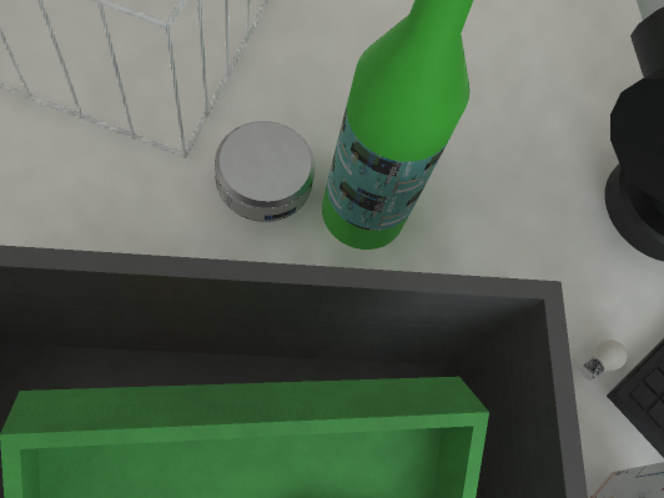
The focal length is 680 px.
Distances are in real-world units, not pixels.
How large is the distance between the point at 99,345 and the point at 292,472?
23.0 cm

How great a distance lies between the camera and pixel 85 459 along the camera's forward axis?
0.330 m

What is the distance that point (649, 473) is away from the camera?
1.570ft

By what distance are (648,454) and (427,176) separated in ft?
0.974

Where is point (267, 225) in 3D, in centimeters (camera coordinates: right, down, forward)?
(-5.6, -2.1, 59.2)

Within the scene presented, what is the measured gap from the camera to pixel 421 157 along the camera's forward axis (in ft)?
1.500

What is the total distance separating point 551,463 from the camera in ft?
1.260

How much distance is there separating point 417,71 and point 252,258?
0.793 feet

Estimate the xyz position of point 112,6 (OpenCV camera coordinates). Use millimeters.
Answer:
(-145, -160, 454)

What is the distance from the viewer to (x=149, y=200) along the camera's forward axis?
0.586 metres

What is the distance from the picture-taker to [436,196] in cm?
62.5

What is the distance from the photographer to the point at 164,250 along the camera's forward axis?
1.871ft

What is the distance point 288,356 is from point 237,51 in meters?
0.302

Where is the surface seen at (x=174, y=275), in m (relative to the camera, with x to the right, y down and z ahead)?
(-0.089, 0.015, 0.384)

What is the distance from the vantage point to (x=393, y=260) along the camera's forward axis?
594mm

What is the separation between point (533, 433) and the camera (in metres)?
0.410
